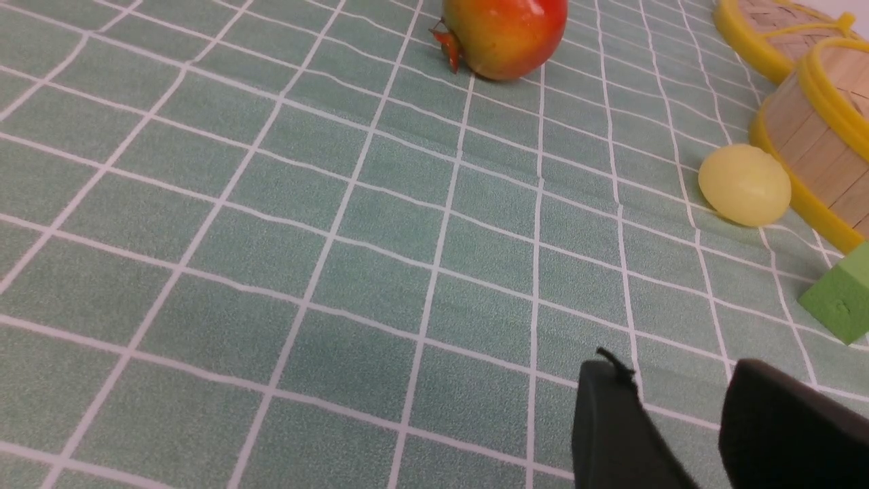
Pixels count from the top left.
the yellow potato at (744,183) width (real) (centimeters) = 5
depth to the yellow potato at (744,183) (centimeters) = 35
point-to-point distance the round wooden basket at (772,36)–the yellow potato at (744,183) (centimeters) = 29
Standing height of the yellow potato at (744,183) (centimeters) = 3
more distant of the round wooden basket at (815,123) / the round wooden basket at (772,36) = round wooden basket at (772,36)
